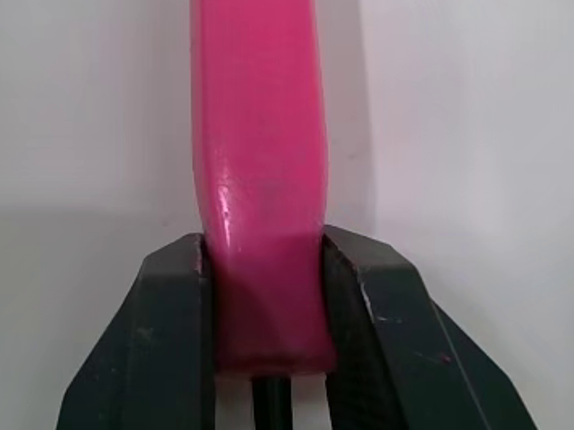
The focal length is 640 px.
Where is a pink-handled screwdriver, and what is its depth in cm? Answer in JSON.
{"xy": [253, 55], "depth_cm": 9.6}
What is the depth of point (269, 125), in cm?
9.2
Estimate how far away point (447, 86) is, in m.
0.11
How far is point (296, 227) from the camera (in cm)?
8.8
